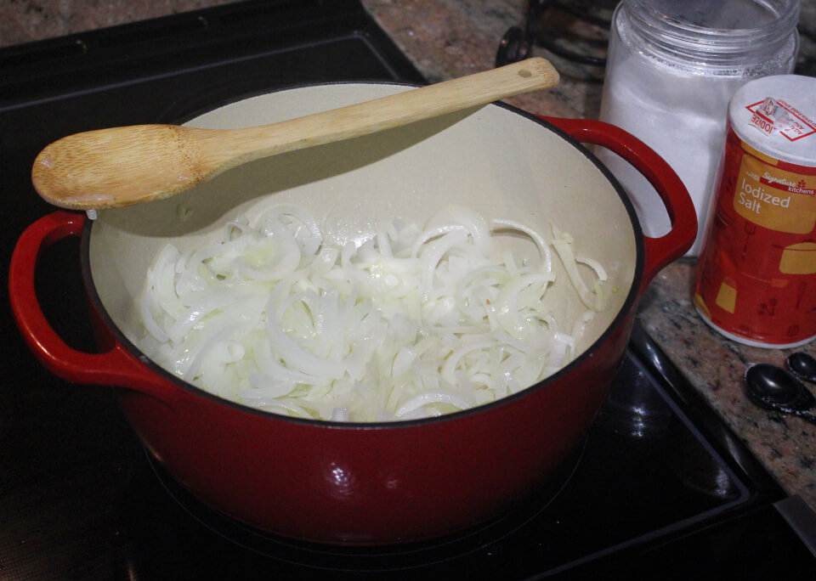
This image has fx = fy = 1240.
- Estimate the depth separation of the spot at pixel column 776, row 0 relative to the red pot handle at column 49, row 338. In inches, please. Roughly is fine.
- 9 inches
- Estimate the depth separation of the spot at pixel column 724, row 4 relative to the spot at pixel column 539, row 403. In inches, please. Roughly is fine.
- 10 inches
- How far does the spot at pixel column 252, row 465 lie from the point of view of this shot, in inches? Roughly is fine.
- 24 inches
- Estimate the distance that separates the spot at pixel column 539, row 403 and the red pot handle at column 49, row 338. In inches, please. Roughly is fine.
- 10 inches
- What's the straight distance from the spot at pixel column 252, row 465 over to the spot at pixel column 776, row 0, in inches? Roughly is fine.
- 19 inches
